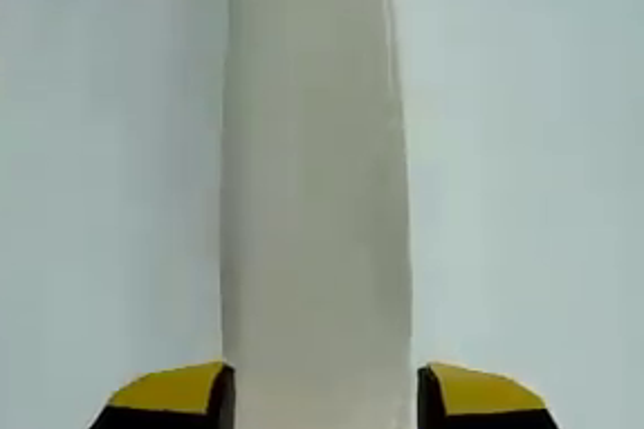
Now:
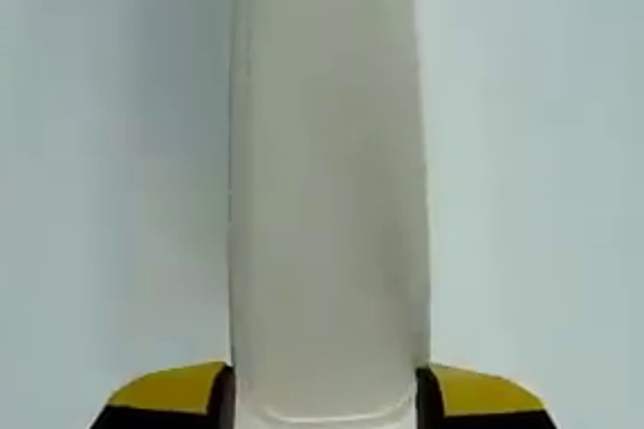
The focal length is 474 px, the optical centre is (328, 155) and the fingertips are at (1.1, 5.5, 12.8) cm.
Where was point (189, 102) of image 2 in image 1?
[191, 137]
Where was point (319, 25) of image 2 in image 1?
[311, 73]
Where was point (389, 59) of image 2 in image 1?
[374, 105]
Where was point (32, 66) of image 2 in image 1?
[44, 100]
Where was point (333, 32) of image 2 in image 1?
[324, 80]
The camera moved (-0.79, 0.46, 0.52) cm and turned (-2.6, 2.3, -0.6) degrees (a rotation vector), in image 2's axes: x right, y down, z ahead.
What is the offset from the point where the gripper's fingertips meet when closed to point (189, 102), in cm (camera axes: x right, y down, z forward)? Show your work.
Match in image 1: (191, 137)
Lens distortion: small
Corrected for the turn = (191, 137) rotated by (2.6, -2.3, 0.6) degrees = (170, 113)
Disparity in x = 170 - 189 = -19 px
Pixels from centre = 170 - 328 = -158 px
Depth = (focal length * move right - pixels from centre * move ahead) / disparity = (474 * (-0.79) - (-158) * 0.52) / (-19) = (-374.46 - (-82.16)) / (-19) = -292.3 / (-19) = 15.4 cm
Right of the camera: about -4.7 cm
Down from the camera: about -1.8 cm
From the fingertips = (right, down, depth) - fingertips = (-4.7, -1.8, 15.4) - (1.1, 5.5, 12.8) = (-5.8, -7.3, 2.6) cm
Would the fingertips close on that exact spot? no
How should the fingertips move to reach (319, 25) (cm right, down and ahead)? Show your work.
Match in image 1: (311, 73)
Lens distortion: small
Corrected for the turn = (311, 73) rotated by (2.6, -2.3, 0.6) degrees = (293, 50)
Disparity in x = 293 - 319 = -26 px
Pixels from centre = 293 - 328 = -35 px
Depth = (focal length * move right - pixels from centre * move ahead) / disparity = (474 * (-0.79) - (-35) * 0.52) / (-26) = (-374.46 - (-18.2)) / (-26) = -356.26 / (-26) = 13.7 cm
Right of the camera: about -0.2 cm
Down from the camera: about -3.9 cm
From the fingertips = (right, down, depth) - fingertips = (-0.2, -3.9, 13.7) - (1.1, 5.5, 12.8) = (-1.3, -9.4, 0.9) cm
Would the fingertips close on that exact spot? no
